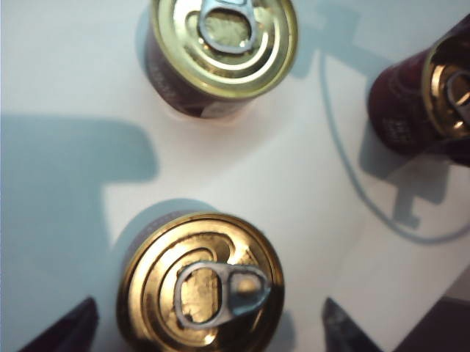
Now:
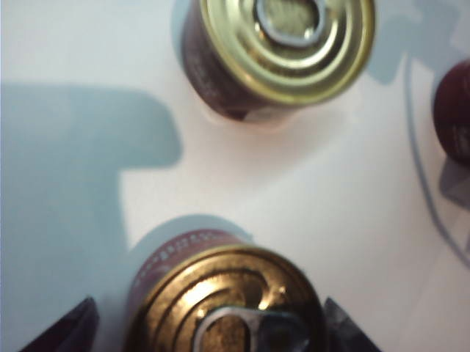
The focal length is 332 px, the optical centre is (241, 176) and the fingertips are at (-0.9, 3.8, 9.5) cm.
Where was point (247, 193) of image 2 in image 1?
[212, 177]
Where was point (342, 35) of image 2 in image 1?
[272, 42]
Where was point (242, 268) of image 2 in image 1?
[212, 231]
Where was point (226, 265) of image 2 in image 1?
[199, 229]
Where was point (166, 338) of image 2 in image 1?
[152, 288]
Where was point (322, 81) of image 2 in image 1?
[258, 79]
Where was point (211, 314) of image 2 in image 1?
[188, 268]
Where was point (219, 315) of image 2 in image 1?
[195, 268]
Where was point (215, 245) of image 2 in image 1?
[188, 214]
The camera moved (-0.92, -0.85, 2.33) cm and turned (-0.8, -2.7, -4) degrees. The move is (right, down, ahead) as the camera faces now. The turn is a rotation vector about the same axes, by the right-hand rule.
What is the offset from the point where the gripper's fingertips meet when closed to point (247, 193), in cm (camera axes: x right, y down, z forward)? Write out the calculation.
Same point in image 1: (212, 177)
Lens distortion: small
Without the rotation = (212, 177) rotated by (0.8, 2.7, 4) degrees = (228, 171)
Disparity in y = 171 − 193 = -22 px
Pixels from centre = 171 − 176 = -5 px
Depth = (focal length × move down − pixels from centre × move ahead) / disparity = (332 × (-0.85) − (-5) × 2.33) / (-22) = (-282.2 − (-11.65)) / (-22) = -270.55 / (-22) = 12.3 cm
Right of the camera = (x − centre x) × depth / focal length = (247 − 241) × 12.3 / 332 = 0.2 cm
Down from the camera = (y − centre y) × depth / focal length = (193 − 176) × 12.3 / 332 = 0.6 cm
From the fingertips = (right, down, depth) − fingertips = (0.2, 0.6, 12.3) − (-0.9, 3.8, 9.5) = (1.1, -3.2, 2.8) cm
If I closed now, would that point be between the fingertips? no
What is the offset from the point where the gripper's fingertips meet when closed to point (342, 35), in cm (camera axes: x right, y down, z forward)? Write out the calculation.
Same point in image 1: (272, 42)
Lens distortion: small
Without the rotation = (272, 42) rotated by (0.8, 2.7, 4) degrees = (298, 39)
Disparity in x = 298 − 342 = -44 px
Pixels from centre = 298 − 241 = 57 px
Depth = (focal length × move right − pixels from centre × move ahead) / disparity = (332 × (-0.92) − 57 × 2.33) / (-44) = (-305.44 − 132.81) / (-44) = -438.25 / (-44) = 10.0 cm
Right of the camera = (x − centre x) × depth / focal length = (342 − 241) × 10.0 / 332 = 3.0 cm
Down from the camera = (y − centre y) × depth / focal length = (35 − 176) × 10.0 / 332 = -4.2 cm
From the fingertips = (right, down, depth) − fingertips = (3.0, -4.2, 10.0) − (-0.9, 3.8, 9.5) = (3.9, -8.0, 0.5) cm
If I closed now, would that point be between the fingertips? no
